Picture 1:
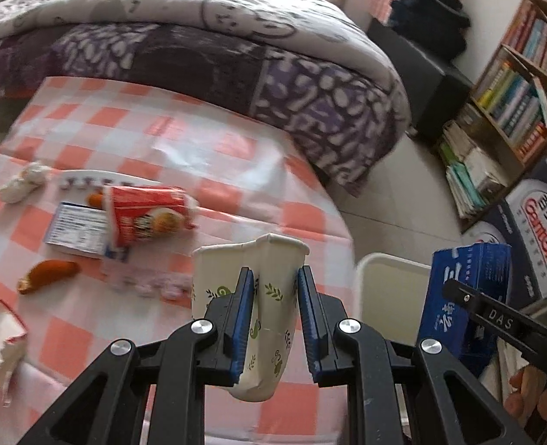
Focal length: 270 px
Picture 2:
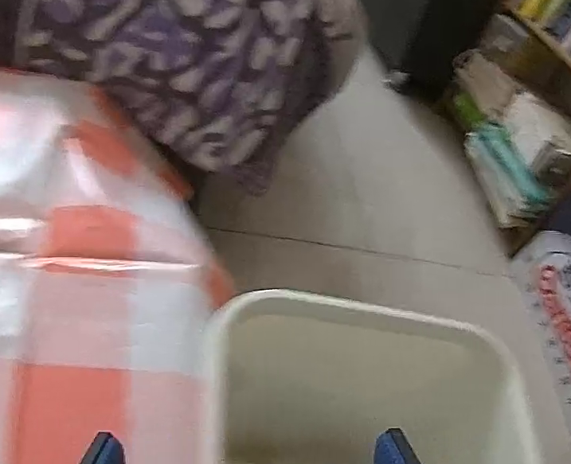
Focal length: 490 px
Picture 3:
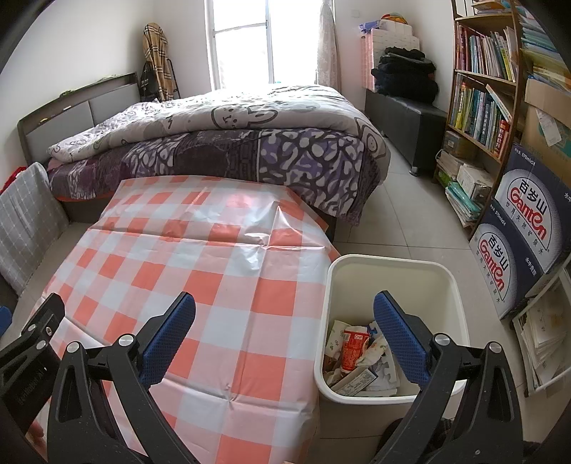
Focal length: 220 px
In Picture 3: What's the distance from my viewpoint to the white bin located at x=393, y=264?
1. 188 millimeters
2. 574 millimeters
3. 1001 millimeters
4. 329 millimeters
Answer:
4
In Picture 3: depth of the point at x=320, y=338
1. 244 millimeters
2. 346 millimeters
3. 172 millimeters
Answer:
1
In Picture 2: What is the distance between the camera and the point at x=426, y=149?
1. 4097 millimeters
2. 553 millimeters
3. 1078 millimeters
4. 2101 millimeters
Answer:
3
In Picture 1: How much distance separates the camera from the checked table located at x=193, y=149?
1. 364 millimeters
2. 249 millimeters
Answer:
1
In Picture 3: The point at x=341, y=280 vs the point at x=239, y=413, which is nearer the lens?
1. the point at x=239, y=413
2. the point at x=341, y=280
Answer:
1
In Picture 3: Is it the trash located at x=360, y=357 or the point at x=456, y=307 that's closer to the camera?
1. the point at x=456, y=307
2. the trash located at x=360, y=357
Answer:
1
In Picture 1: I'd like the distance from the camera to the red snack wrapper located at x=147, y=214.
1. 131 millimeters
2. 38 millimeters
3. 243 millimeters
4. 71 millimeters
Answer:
3
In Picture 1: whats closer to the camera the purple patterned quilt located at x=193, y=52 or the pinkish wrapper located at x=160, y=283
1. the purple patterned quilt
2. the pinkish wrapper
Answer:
2
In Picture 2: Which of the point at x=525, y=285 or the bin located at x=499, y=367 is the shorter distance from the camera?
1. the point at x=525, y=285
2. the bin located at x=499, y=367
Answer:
2
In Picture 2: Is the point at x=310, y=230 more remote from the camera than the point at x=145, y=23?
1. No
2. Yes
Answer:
2
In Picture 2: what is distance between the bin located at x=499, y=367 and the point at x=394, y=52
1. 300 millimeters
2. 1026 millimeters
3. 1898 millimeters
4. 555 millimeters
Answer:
2
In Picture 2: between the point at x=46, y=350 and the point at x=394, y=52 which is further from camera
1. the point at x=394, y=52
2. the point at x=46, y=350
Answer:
1
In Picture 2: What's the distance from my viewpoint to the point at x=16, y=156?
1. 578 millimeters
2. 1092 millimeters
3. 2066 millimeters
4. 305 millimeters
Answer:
4
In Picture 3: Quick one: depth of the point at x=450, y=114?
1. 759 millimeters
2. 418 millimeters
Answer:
1
